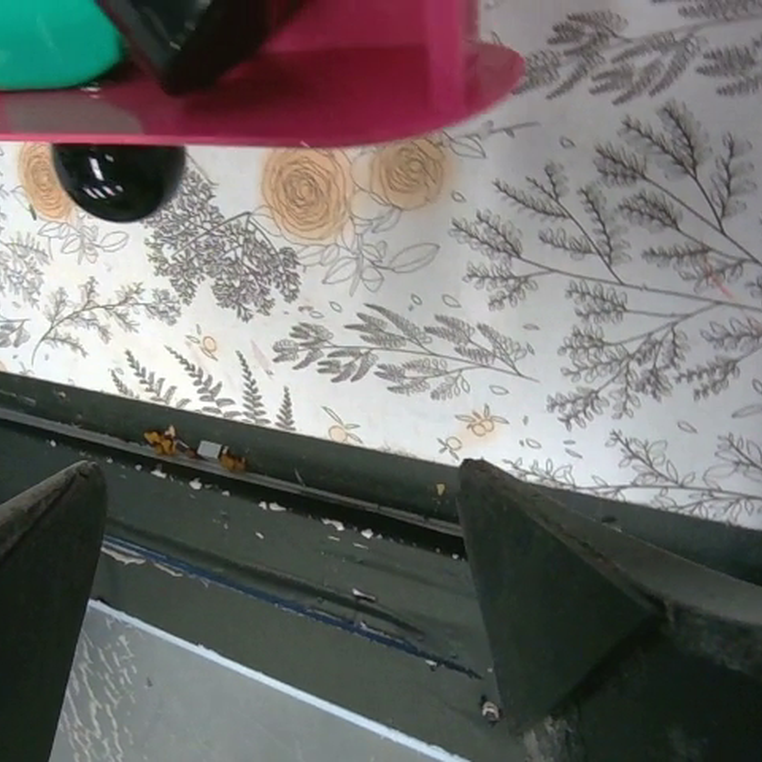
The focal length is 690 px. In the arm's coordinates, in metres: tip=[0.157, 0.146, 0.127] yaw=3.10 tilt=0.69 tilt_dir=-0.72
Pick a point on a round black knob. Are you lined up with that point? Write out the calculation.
Round black knob: at (121, 178)
Going straight down, the gripper lands at: (473, 305)
Error right in the image ≈ -0.046 m
Error up in the image ≈ 0.057 m
Image right, in the arm's axes = (cos(yaw), sin(yaw)) = (cos(3.10), sin(3.10)) = (-0.999, 0.042)
Image up, in the arm's axes = (-sin(yaw), cos(yaw)) = (-0.042, -0.999)
Move = error right × image right + error up × image up = -0.046 × (-0.999, 0.042) + 0.057 × (-0.042, -0.999) = (0.044, -0.059) m
New position = tip + move = (0.157, 0.146) + (0.044, -0.059) = (0.201, 0.087) m
Length of the move = √(0.044² + (-0.059)²) = 0.074 m
Lined up (within 0.02 m)? 0.074 ≥ 0.02, so no
